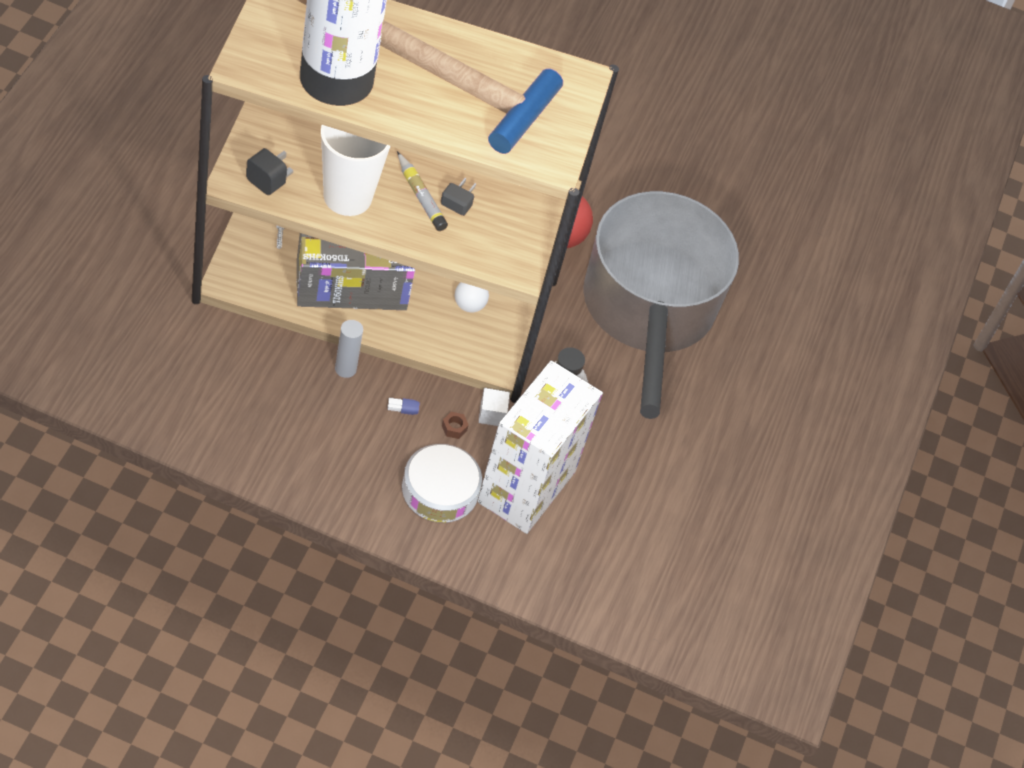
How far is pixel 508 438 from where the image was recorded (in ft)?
6.985

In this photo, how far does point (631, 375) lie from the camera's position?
2.382 m

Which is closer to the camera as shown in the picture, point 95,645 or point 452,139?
point 452,139

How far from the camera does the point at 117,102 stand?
249.3 cm

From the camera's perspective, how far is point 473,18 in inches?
105.11

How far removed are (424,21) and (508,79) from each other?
11.3cm

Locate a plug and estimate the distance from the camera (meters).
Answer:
(458, 198), 2.209 meters

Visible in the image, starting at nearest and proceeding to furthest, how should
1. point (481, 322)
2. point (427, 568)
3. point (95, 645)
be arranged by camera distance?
point (427, 568) < point (481, 322) < point (95, 645)

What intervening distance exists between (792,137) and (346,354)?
71.6 centimetres

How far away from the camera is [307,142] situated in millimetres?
2249

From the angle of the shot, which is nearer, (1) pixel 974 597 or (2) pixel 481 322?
(2) pixel 481 322

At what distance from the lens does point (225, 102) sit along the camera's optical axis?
8.269 ft

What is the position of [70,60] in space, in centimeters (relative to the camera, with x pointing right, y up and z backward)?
(-54.7, 40.0, -251.9)

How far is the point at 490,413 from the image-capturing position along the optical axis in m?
2.293

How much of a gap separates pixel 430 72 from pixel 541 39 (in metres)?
0.613

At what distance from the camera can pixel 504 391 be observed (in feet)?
7.641

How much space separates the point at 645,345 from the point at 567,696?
0.795 meters

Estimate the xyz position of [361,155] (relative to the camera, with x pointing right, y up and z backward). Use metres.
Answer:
(-0.162, 0.247, -2.196)
